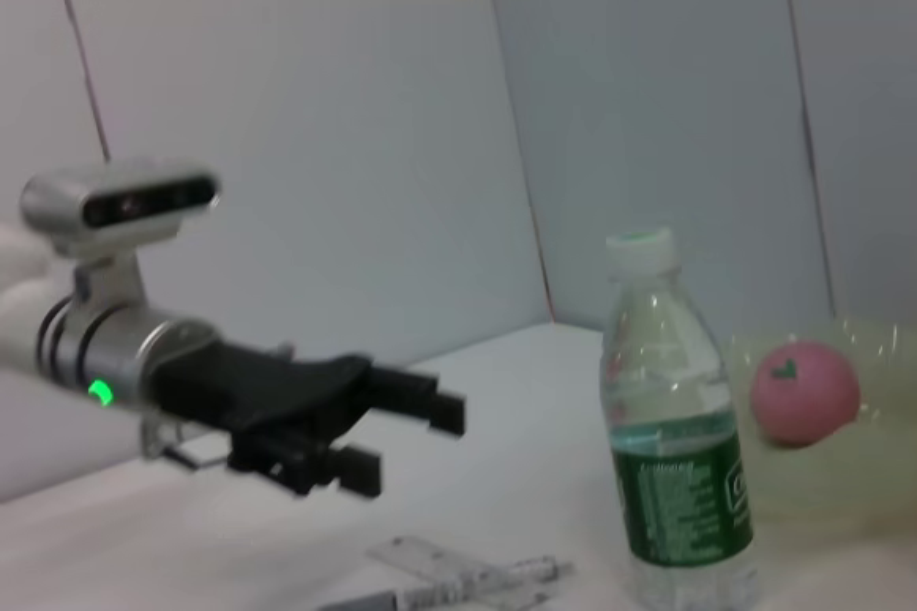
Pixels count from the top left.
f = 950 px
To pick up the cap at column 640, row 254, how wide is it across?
About 1.9cm.

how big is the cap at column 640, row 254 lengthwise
It's 2.8cm long.

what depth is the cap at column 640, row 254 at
Roughly 42.0cm from the viewpoint.

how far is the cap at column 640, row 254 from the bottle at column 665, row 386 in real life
About 5.9cm apart.

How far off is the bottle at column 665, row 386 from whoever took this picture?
Somewhere near 42.1cm.

